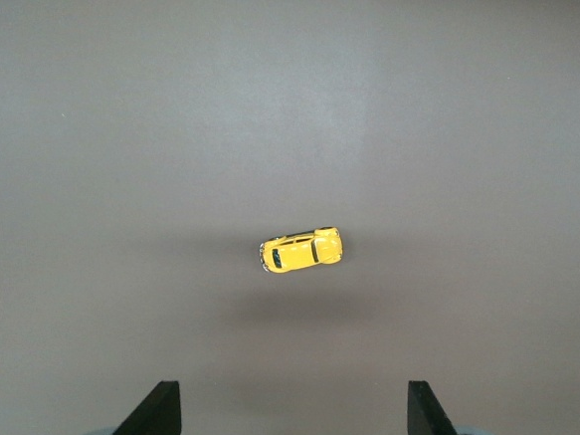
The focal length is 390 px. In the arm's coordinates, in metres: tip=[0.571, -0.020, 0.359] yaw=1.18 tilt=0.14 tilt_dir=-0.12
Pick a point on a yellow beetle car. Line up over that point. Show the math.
Yellow beetle car: pixel (319, 246)
Where the gripper would land: (301, 228)
Error right in the image: about 0.023 m
Error up in the image: about -0.016 m
Image right, in the arm's axes = (cos(yaw), sin(yaw)) = (cos(1.18), sin(1.18)) = (0.381, 0.925)
Image up, in the arm's axes = (-sin(yaw), cos(yaw)) = (-0.925, 0.381)
Move = error right * image right + error up * image up = 0.023 * (0.381, 0.925) + (-0.016) * (-0.925, 0.381) = (0.024, 0.015) m
Target = tip + move = (0.571, -0.020) + (0.024, 0.015) = (0.595, -0.005) m
Distance to move = sqrt(0.024^2 + 0.015^2) = 0.028 m
Already lined up (within 0.02 m)? 0.028 >= 0.02, so no
